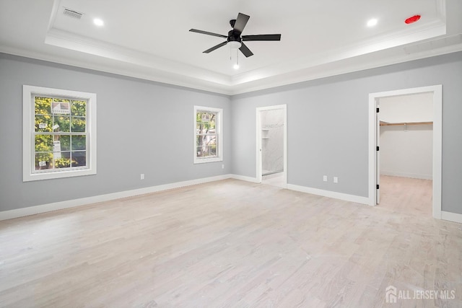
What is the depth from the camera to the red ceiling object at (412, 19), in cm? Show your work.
Edge pixels: (404, 22), (421, 16)
Physical span across the view ≈ 23.9 cm
Apparent span = √((421 - 404)² + (22 - 16)²) = 18 px
Focal length ≈ 230 px
Distance from the camera = focal length · physical span / apparent span = 230 · 23.9 / 18 = 305.4 cm
